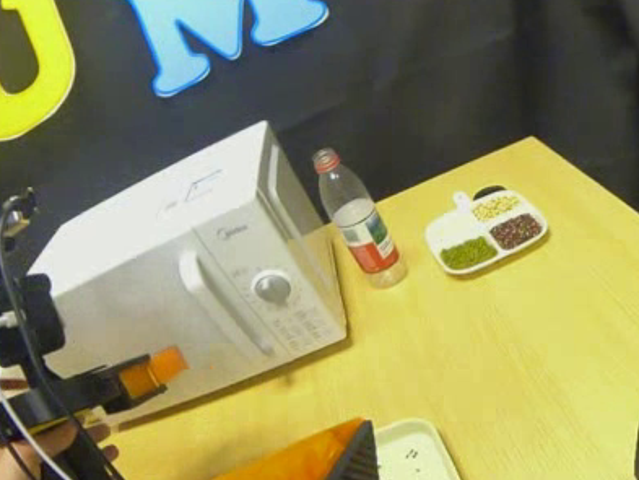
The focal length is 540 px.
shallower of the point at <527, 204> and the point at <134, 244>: the point at <134, 244>
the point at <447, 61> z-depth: 864 millimetres
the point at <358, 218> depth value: 656 millimetres
